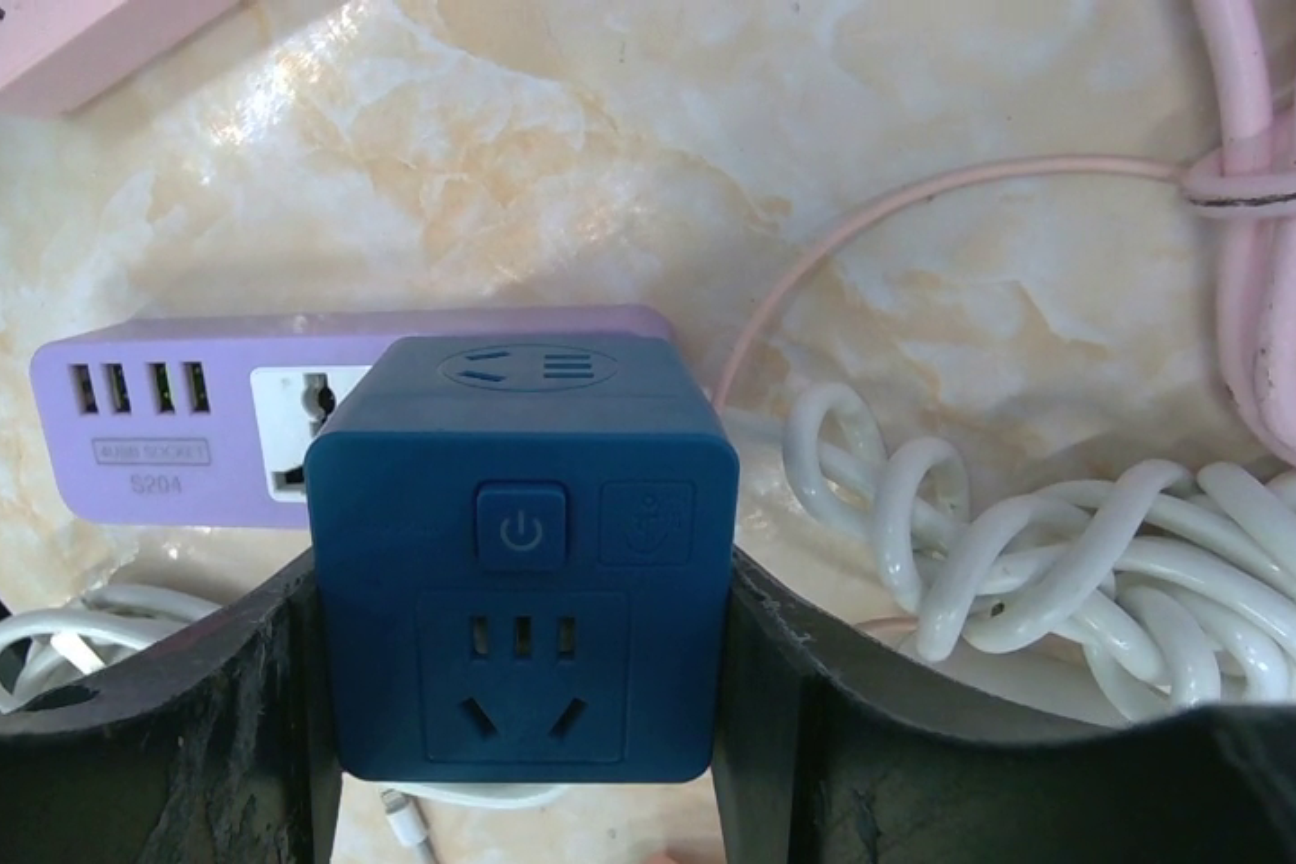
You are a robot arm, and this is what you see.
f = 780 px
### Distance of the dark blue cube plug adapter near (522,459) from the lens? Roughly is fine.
4 inches.

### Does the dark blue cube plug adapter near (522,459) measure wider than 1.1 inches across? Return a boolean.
True

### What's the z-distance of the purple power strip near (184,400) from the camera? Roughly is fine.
7 inches.

